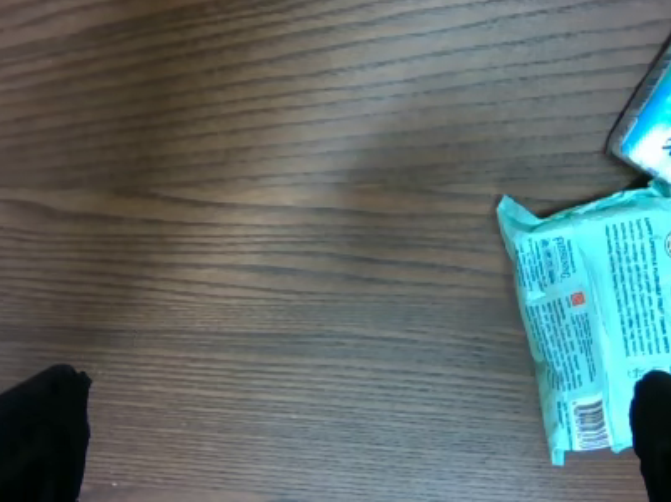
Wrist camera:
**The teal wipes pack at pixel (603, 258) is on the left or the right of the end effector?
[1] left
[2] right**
[2]

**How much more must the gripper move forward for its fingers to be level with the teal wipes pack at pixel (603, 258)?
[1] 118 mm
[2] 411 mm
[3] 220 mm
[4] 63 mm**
[1]

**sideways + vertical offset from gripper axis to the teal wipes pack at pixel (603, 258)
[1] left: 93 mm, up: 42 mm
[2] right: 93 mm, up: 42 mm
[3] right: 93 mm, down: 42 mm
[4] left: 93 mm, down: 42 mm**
[3]

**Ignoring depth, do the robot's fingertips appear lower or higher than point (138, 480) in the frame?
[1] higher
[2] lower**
[1]

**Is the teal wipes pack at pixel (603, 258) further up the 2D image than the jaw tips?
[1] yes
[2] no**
[1]

